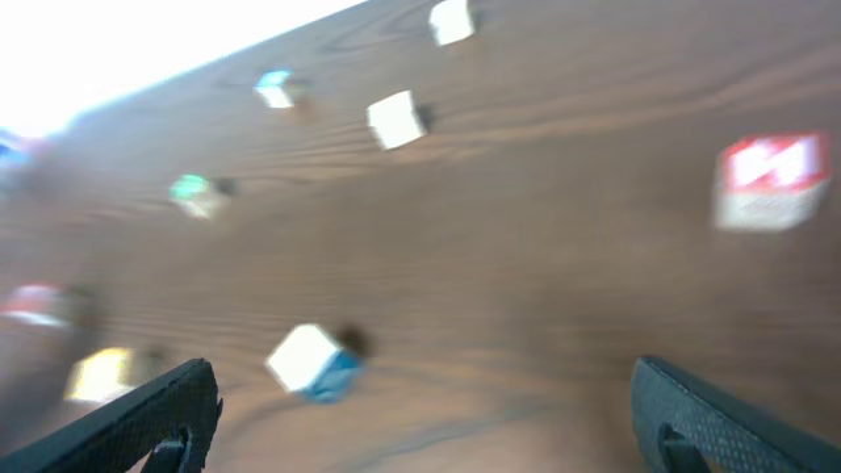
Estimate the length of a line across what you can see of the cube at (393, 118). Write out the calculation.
Real size ≈ 4.0 cm
Edge pixels: (386, 99), (403, 144)
Apparent size = √((403 - 386)² + (144 - 99)²) = 48 px
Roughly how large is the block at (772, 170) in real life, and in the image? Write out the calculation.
Real size ≈ 4.6 cm
Edge pixels: (772, 135), (772, 230)
Apparent size = 230 - 135 = 95 px
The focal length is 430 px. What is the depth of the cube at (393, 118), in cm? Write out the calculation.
Depth = focal length · real size / apparent size = 430 · 4.0 / 48 = 35.8 cm
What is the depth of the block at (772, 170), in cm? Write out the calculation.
Depth = focal length · real size / apparent size = 430 · 4.6 / 95 = 20.8 cm
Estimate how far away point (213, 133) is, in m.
0.534
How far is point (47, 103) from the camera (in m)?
0.899
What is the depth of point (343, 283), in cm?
30.0
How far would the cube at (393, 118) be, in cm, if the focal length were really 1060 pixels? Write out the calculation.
Depth = focal length · real size / apparent size = 1060 · 4.0 / 48 = 88.3 cm
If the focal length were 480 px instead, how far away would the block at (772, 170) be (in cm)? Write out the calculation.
Depth = focal length · real size / apparent size = 480 · 4.6 / 95 = 23.2 cm
